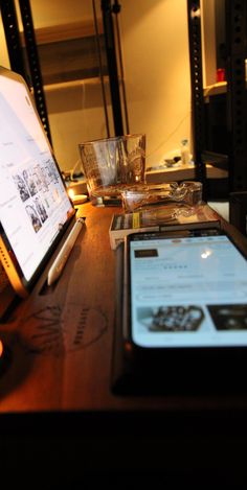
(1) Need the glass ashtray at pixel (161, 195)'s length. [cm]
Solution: about 9.7 cm
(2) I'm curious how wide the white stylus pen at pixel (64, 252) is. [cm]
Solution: about 0.9 cm
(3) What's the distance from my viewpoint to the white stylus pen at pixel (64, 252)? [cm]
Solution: about 44.6 cm
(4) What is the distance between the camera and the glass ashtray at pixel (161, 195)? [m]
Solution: about 0.581 m
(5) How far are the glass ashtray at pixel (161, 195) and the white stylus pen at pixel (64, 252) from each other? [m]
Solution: about 0.184 m
